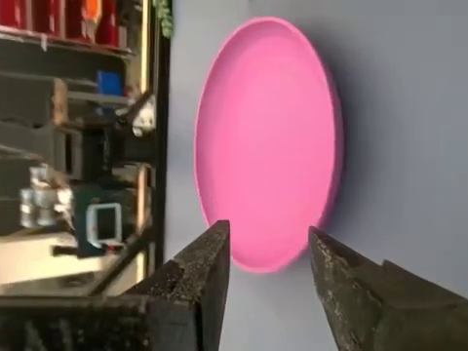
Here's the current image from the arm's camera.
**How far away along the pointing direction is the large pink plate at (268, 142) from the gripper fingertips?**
Roughly 15.9 cm

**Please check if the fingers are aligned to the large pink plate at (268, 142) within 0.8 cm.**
No

